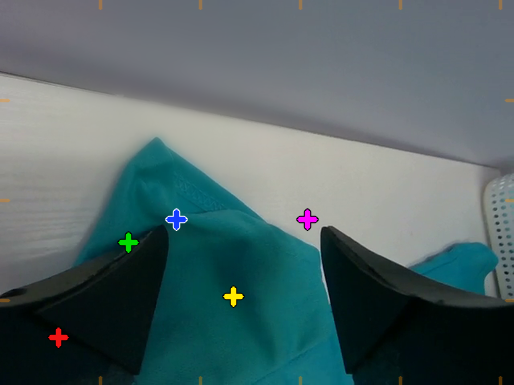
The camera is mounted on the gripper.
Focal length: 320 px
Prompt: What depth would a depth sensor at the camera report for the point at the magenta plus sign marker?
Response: Around 226 mm.

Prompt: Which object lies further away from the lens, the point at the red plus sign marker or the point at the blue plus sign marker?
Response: It would be the point at the blue plus sign marker.

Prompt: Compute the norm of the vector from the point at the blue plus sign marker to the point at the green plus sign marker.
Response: I'd say 23 mm.

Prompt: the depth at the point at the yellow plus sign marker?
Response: Depth: 159 mm.

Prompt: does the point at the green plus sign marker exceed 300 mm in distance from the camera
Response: No.

